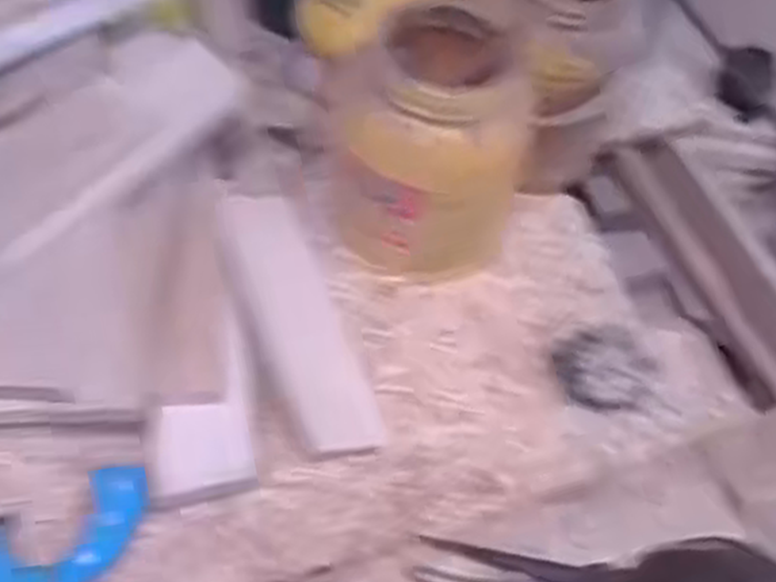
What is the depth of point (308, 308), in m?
0.802
